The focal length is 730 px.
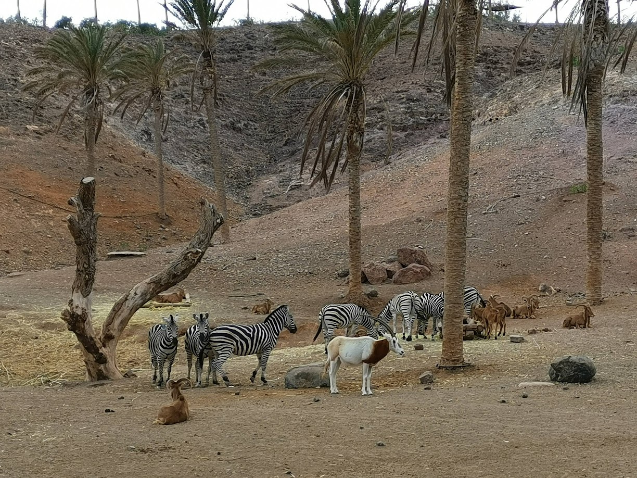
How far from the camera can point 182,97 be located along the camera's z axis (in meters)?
60.2

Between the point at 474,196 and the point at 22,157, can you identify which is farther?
the point at 22,157

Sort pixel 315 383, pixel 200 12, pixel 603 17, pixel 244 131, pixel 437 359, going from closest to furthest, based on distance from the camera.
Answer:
pixel 315 383 < pixel 437 359 < pixel 603 17 < pixel 200 12 < pixel 244 131

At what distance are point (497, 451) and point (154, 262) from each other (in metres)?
24.2

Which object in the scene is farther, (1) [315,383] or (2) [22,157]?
(2) [22,157]

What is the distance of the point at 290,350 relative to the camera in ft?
51.3

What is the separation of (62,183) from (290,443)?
117 feet

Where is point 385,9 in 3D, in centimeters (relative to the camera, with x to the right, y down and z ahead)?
(205, -703, 2233)

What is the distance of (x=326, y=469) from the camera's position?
7.00 meters

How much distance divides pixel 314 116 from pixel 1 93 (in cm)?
3425

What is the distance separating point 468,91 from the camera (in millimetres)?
12266

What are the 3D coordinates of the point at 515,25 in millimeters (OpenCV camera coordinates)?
(19687, -21300, 72750)

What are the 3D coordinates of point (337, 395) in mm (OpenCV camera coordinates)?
(272, 2247, 10422)

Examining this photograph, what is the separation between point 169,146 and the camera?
52625 mm

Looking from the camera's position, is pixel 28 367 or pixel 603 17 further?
pixel 603 17

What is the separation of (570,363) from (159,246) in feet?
96.4

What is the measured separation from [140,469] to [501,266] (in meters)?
20.5

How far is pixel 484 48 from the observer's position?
63.2m

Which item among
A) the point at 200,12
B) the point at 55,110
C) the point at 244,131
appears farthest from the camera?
the point at 244,131

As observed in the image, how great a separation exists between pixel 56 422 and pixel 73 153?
126 feet

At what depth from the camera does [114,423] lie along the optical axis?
9.15m

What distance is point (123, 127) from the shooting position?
51.4 metres

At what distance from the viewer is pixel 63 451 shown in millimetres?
7898
